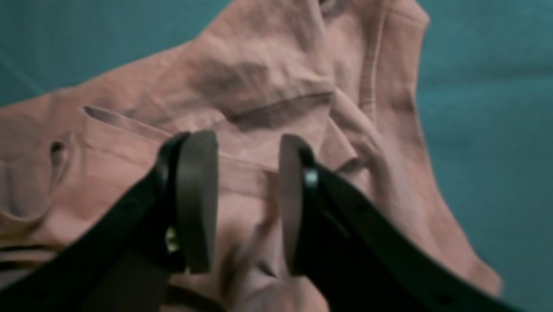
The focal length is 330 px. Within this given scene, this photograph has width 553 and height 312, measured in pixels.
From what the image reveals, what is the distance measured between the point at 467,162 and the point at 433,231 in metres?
0.039

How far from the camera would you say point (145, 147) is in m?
0.183

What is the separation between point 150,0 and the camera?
0.228 meters

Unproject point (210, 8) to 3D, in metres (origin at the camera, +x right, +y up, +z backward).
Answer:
(-0.044, 0.096, -0.216)

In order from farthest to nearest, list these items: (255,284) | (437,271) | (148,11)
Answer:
(148,11), (255,284), (437,271)

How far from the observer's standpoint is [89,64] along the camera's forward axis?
0.752ft

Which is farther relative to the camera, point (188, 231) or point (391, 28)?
point (391, 28)

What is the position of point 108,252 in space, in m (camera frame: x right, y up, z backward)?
(-0.034, -0.020, -0.063)

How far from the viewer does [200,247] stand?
87mm

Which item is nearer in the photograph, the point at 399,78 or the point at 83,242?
the point at 83,242

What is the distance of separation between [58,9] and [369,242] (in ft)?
0.952

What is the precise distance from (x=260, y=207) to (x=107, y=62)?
155 millimetres

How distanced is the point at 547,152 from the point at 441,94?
0.055 metres

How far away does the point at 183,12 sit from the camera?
8.66 inches

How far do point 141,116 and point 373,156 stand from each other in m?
0.130

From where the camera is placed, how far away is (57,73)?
9.20 inches

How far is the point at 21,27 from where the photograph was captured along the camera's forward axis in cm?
25.0

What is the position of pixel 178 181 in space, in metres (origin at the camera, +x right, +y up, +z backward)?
(-0.026, -0.007, -0.084)

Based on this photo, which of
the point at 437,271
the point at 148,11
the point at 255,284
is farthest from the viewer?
the point at 148,11

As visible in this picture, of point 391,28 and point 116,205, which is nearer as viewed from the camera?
point 116,205

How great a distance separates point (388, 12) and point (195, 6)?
12.1cm

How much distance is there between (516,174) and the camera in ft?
0.552

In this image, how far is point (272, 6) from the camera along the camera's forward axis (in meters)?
0.174
